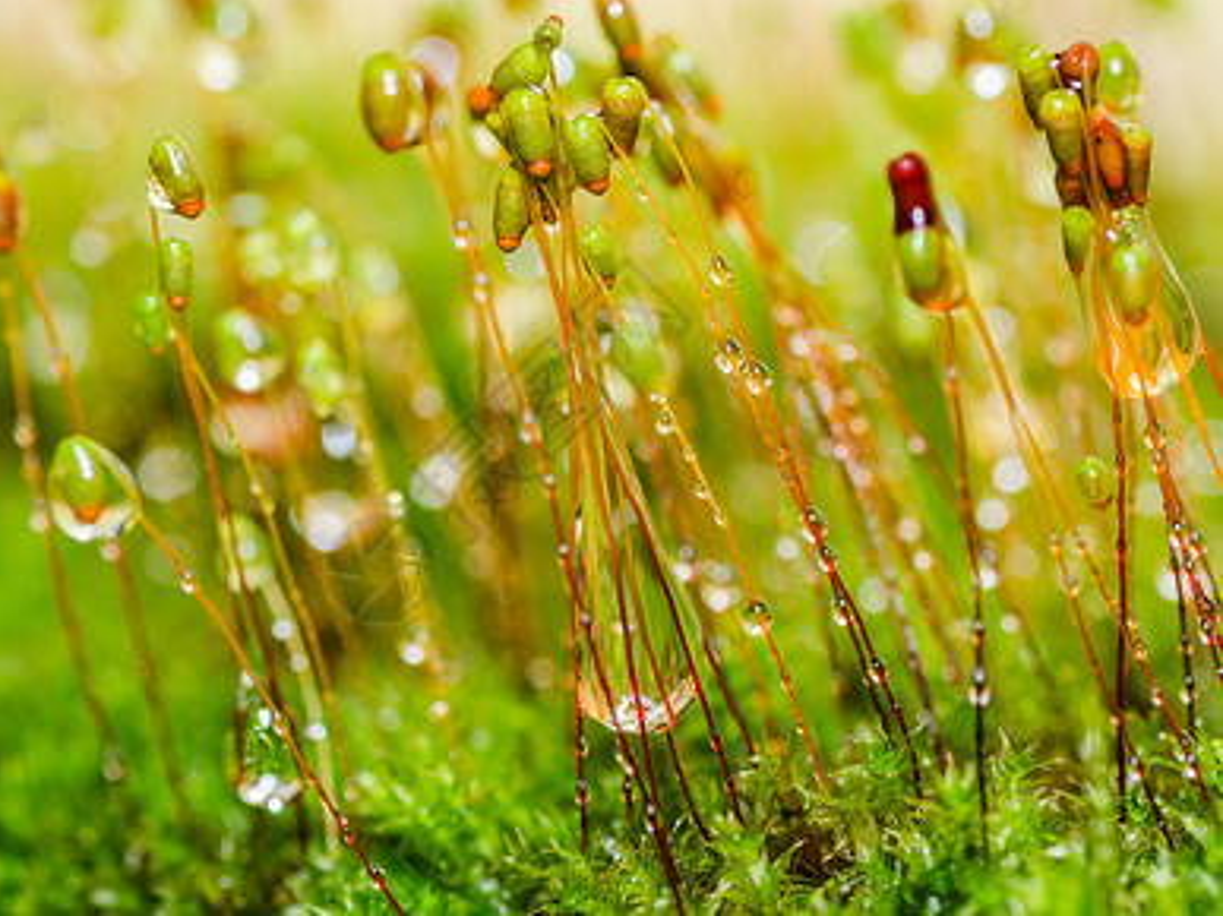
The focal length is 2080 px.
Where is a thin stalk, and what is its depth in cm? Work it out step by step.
Pixel: (118, 560)
Edges: (17, 244), (188, 819)
Size in the image = sqrt((188 - 17)^2 + (819 - 244)^2) = 600 px
Physical size: about 2.0 cm
Depth = focal length * physical size / size in the image = 2080 * 2.0 / 600 = 6.9 cm
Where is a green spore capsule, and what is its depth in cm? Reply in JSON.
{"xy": [90, 491], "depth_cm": 5.9}
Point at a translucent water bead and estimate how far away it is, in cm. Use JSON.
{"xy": [1136, 311], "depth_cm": 5.5}
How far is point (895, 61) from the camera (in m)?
0.077
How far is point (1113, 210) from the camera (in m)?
0.055
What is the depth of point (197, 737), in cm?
8.2
